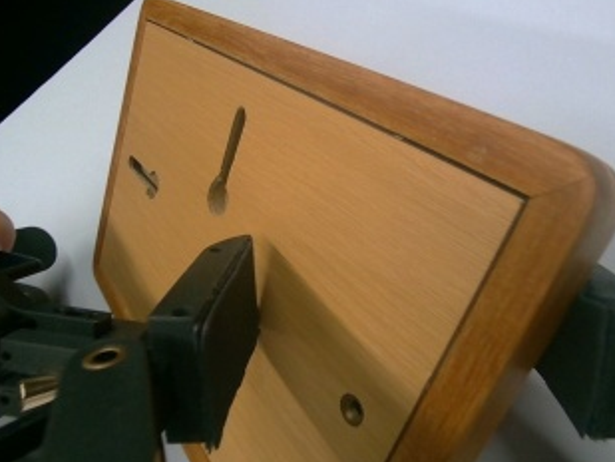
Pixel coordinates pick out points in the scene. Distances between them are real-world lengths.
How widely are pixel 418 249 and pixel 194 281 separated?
0.042m

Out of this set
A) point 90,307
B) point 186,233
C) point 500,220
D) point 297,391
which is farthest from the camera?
point 90,307

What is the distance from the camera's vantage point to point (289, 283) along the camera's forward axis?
3.90 inches

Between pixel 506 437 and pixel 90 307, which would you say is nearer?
pixel 506 437

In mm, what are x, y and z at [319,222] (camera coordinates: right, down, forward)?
(3, -2, 93)

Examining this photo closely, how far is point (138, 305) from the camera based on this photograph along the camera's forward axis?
0.614 ft

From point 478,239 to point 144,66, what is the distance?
172 mm

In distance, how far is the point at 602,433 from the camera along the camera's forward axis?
70 millimetres

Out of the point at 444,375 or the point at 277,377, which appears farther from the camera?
the point at 277,377

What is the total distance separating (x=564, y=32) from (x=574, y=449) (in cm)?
15.5

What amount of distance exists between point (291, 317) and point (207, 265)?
22 mm

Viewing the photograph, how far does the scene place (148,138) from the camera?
0.187 m

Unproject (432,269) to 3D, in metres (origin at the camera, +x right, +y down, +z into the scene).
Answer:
(0.022, 0.007, 0.073)

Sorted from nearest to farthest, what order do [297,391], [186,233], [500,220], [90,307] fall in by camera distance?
[500,220] → [297,391] → [186,233] → [90,307]

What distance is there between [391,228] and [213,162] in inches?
3.14

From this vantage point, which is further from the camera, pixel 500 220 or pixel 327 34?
pixel 327 34

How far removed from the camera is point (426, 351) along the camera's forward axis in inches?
2.87

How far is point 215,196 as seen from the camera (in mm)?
139

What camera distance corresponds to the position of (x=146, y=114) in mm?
189

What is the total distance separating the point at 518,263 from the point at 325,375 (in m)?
0.047

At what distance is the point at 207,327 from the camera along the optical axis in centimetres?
7.2

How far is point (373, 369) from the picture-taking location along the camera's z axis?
0.081 m

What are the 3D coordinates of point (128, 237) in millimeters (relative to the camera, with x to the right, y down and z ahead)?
(-79, 3, 198)
